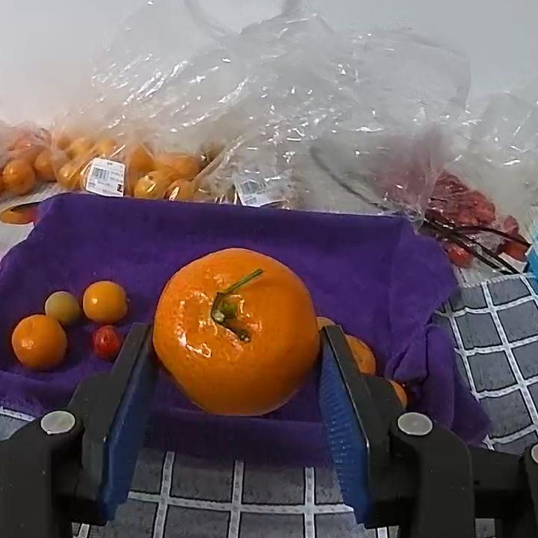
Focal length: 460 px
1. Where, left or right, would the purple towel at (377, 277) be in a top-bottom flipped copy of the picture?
right
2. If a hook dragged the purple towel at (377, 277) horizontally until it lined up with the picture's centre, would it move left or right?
left
